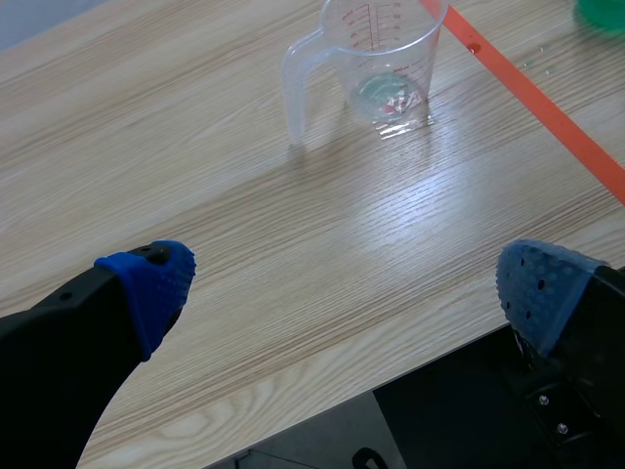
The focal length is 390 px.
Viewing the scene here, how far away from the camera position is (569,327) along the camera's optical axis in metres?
0.083

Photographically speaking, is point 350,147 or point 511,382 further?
point 511,382

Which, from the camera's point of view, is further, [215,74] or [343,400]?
[215,74]

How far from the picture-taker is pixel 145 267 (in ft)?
0.291

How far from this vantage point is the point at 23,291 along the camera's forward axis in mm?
338

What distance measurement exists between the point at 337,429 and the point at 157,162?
0.757 m

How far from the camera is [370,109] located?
1.069ft

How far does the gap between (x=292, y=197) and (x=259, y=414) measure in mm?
167

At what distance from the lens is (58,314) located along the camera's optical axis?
0.068 meters

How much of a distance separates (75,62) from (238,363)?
0.434 metres

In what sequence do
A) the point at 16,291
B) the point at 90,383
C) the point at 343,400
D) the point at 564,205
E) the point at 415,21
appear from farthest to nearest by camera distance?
the point at 16,291, the point at 415,21, the point at 564,205, the point at 343,400, the point at 90,383

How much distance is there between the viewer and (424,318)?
0.856 feet

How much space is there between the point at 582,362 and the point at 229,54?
17.01 inches

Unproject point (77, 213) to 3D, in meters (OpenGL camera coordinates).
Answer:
(-0.226, 0.027, -0.363)

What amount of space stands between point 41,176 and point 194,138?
0.172 meters

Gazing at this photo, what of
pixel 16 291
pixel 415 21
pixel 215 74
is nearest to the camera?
pixel 415 21

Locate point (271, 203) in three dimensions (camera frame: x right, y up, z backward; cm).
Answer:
(-3.6, 3.2, -32.3)

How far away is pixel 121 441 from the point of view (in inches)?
10.50

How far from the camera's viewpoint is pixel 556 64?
0.322 meters

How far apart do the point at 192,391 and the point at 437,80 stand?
32.5 cm

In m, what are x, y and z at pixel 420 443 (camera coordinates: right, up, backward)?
(0.118, -0.226, -0.428)

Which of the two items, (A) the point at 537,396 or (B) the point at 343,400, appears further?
(A) the point at 537,396

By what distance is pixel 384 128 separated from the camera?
0.331 metres
